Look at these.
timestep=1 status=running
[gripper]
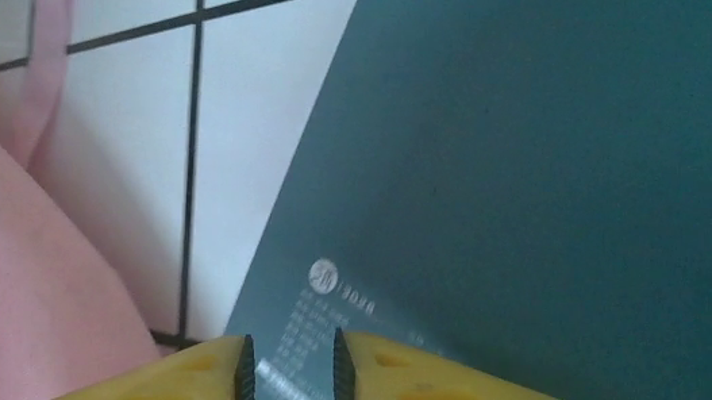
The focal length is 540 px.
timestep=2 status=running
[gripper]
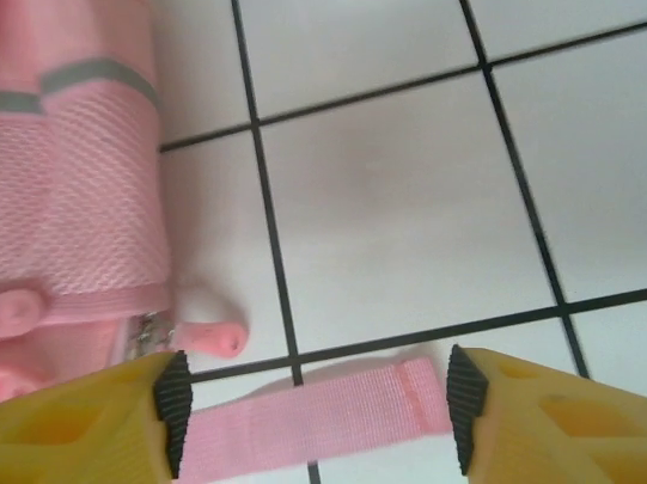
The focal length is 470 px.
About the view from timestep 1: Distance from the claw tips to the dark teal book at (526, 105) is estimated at 6.2 cm.
